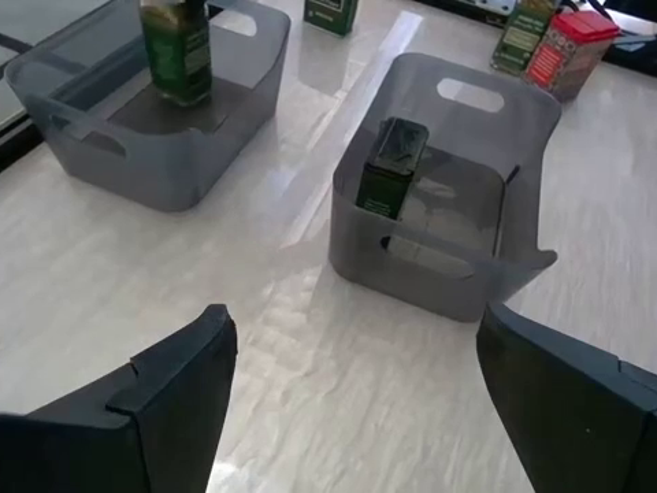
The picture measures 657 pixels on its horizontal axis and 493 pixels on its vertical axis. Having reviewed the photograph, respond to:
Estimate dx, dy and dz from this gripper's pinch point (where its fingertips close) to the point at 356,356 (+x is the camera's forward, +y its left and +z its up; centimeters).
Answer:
(18.1, -1.1, -5.2)

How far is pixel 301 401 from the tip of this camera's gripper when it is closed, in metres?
0.176

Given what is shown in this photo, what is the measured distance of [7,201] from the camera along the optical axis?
0.325 m

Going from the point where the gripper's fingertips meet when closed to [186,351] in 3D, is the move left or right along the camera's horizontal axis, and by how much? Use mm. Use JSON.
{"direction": "left", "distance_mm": 32}

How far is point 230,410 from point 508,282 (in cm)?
18.0

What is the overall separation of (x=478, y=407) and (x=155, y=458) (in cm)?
25.9

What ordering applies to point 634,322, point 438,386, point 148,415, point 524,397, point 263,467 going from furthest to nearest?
point 634,322, point 438,386, point 263,467, point 524,397, point 148,415

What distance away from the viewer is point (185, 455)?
7.3 centimetres

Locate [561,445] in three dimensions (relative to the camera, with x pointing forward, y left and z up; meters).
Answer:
(0.076, -0.040, -0.034)

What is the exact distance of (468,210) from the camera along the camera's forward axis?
1.271 feet

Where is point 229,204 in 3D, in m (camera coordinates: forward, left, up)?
(0.355, 0.080, 0.034)

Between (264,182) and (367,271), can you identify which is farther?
(264,182)

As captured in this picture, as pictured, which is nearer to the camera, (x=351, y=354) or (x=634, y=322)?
(x=351, y=354)

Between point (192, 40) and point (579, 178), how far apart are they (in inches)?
15.02

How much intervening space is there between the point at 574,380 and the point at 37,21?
255.5 centimetres

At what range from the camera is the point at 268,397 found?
26.5cm

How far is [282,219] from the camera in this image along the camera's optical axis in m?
0.353

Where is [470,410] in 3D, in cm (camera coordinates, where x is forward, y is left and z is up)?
(28.0, -8.9, -10.3)

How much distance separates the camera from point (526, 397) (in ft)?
0.281

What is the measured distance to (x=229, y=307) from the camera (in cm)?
29.9

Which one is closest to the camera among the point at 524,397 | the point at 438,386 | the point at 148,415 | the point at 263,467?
the point at 148,415

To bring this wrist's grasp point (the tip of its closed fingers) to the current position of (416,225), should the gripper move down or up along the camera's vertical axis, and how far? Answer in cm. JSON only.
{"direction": "up", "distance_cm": 3.8}

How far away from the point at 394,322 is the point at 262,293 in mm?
95

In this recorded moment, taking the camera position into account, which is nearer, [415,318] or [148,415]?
[148,415]

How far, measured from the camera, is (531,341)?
0.275 feet

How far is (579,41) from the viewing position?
449 millimetres

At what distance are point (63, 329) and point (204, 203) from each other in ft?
0.445
